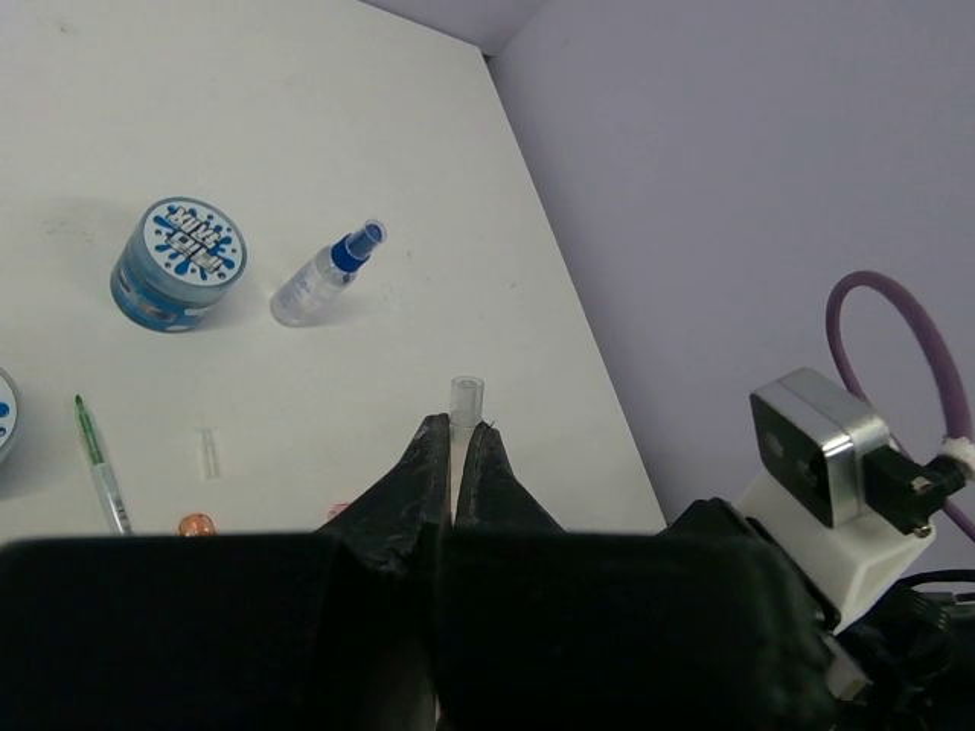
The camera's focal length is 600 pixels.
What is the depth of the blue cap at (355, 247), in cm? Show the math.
Real size ~ 4.2 cm
Edges: (337, 266), (379, 224)
Size in pixels = sqrt((379 - 337)**2 + (266 - 224)**2) = 59 px
Distance from the camera = focal length * real size / size in pixels = 600 * 4.2 / 59 = 42.7 cm
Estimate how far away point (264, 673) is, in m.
0.033
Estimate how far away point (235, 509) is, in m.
0.394
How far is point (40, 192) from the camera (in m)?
0.378
